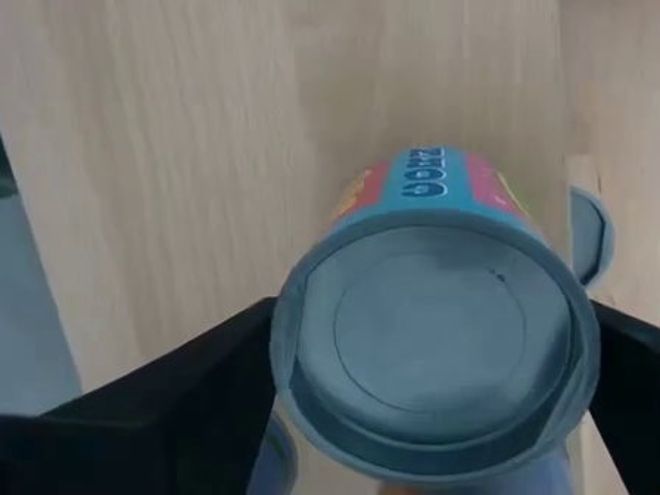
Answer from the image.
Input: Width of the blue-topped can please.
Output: Somewhere near 5.9 cm.
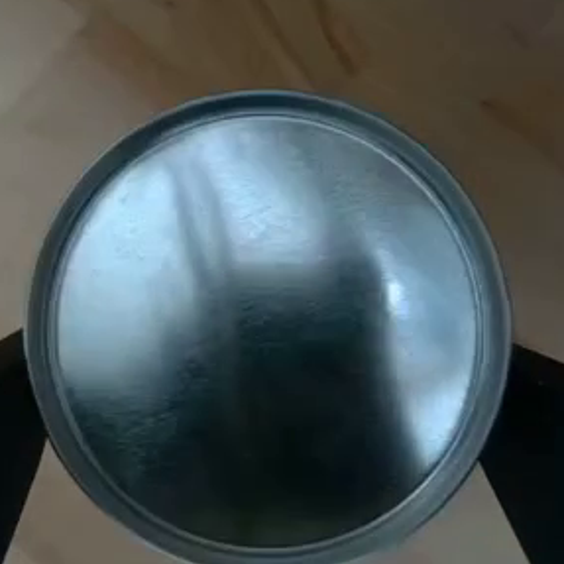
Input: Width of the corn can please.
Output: Somewhere near 6.3 cm.
